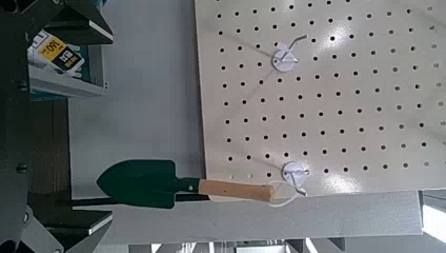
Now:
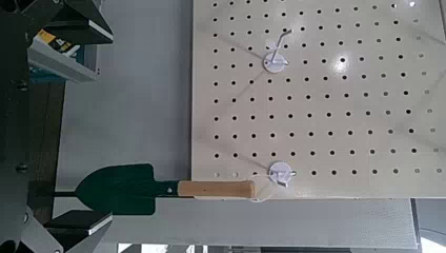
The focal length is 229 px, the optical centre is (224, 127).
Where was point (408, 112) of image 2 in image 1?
[419, 106]
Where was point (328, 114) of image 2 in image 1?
[339, 112]
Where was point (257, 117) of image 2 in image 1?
[268, 118]
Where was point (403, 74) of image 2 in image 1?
[415, 67]
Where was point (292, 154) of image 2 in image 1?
[305, 153]
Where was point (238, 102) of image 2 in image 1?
[248, 104]
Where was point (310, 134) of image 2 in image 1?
[322, 133]
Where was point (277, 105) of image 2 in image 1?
[288, 105]
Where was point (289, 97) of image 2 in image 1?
[300, 96]
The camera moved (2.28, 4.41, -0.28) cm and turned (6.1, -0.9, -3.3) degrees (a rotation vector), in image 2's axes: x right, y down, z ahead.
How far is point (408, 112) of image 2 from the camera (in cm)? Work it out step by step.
Match in image 1: (419, 106)
Lens distortion: small
With the camera's turn undone = (419, 106) rotated by (-6.1, 0.9, 3.3) degrees = (425, 142)
Disparity in y = 142 - 112 = 30 px
Pixels from centre = 142 - 127 = 15 px
Depth = (focal length * move down - pixels from centre * move ahead) / disparity = (229 * 4.41 - 15 * (-0.28)) / 30 = (1009.89 - (-4.2)) / 30 = 1014.09 / 30 = 33.8 cm
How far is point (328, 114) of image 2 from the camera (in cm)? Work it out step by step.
Match in image 1: (339, 112)
Lens distortion: small
With the camera's turn undone = (339, 112) rotated by (-6.1, 0.9, 3.3) degrees = (344, 143)
Disparity in y = 143 - 114 = 29 px
Pixels from centre = 143 - 127 = 16 px
Depth = (focal length * move down - pixels from centre * move ahead) / disparity = (229 * 4.41 - 16 * (-0.28)) / 29 = (1009.89 - (-4.48)) / 29 = 1014.37 / 29 = 35.0 cm
